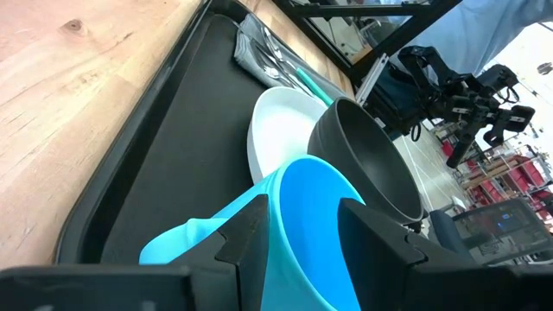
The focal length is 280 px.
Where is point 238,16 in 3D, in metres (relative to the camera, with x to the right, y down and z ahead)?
(-0.051, -0.177, 0.347)

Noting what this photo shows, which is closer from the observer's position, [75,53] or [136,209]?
[136,209]

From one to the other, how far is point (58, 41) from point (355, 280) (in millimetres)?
212

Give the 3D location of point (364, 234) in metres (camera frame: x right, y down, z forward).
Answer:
(0.024, 0.022, 0.080)

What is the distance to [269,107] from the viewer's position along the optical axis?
289 mm

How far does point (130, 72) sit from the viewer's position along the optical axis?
19.8 centimetres

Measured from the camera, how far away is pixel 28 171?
131 mm

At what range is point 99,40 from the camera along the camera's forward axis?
0.630 ft

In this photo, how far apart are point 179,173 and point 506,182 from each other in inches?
148.63

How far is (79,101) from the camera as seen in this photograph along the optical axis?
0.163 meters

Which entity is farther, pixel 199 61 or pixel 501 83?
pixel 501 83

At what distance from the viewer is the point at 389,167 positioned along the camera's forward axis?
1.212ft

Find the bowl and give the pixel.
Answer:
(363, 155)

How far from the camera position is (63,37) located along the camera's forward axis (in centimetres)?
17.4

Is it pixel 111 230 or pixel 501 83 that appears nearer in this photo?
pixel 111 230

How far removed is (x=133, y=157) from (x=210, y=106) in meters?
0.091

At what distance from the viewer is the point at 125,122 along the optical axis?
6.40 inches

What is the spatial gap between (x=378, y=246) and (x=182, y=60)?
0.699 ft
